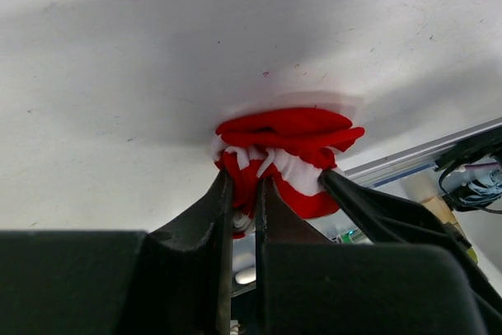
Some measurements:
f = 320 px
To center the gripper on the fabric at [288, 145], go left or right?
right
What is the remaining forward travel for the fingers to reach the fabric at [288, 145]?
9 mm
